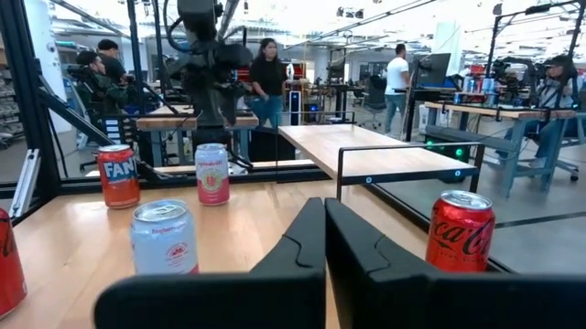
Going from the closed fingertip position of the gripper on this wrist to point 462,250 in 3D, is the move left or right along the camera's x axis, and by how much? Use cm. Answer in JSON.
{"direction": "right", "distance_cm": 17.6}

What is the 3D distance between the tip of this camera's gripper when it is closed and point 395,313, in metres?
0.06

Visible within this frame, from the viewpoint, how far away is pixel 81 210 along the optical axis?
58.8 centimetres

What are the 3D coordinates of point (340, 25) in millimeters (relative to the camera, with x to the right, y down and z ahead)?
(762, -2238, 4802)

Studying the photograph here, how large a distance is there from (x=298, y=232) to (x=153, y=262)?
26.2cm

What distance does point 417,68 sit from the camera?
351.3cm

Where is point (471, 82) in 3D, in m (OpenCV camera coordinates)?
(1.773, -0.807, 2.951)

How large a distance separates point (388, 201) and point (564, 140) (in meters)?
3.80

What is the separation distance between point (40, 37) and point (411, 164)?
4.85 meters

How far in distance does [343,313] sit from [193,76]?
0.50 meters

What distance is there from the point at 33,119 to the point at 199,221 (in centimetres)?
41.8

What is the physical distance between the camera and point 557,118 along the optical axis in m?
2.79

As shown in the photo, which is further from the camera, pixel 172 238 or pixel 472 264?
pixel 472 264

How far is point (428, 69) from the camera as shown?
11.568 ft

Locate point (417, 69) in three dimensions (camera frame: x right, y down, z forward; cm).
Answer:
(146.8, -111.1, 351.8)

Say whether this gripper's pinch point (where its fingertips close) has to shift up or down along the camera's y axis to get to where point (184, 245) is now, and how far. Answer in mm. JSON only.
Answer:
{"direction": "down", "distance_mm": 64}

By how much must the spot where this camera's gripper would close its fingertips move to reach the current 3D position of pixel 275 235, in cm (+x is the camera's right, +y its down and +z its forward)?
(-4.0, 10.2, 39.3)

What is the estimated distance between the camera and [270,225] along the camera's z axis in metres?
0.54

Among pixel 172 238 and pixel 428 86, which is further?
pixel 428 86

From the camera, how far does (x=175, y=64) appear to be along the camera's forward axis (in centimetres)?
48.3

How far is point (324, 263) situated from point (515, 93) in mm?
3633

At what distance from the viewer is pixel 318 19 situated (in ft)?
15.40

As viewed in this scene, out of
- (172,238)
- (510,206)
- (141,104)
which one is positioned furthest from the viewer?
(510,206)

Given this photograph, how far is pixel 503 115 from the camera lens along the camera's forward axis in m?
2.64

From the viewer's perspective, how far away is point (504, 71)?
10.092 feet

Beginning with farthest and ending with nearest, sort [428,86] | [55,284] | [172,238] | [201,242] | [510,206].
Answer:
[428,86], [510,206], [201,242], [55,284], [172,238]

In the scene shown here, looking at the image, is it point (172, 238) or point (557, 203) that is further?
point (557, 203)
